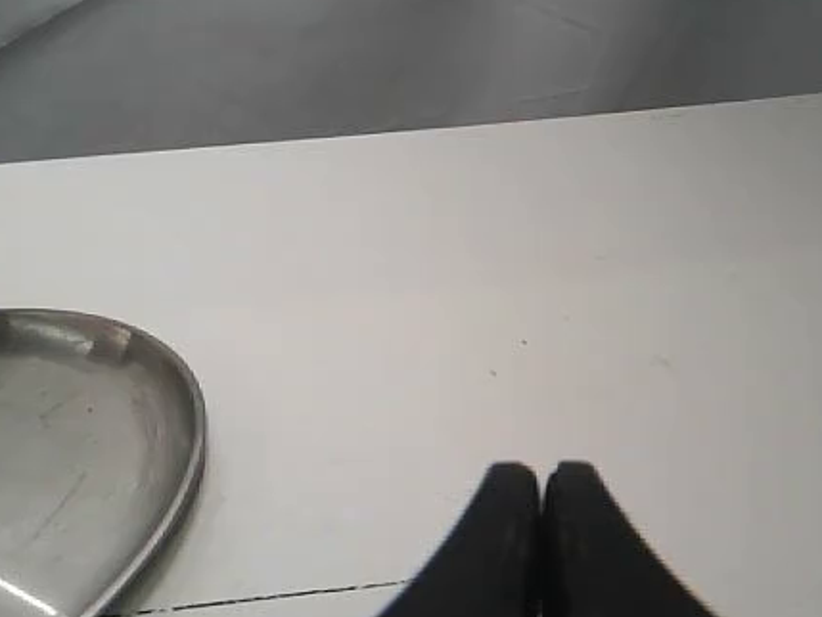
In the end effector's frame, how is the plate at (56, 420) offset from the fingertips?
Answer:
8.1 in to the left, 4.6 in down, 11.1 in forward.
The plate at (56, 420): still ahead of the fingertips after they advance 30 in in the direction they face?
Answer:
No.
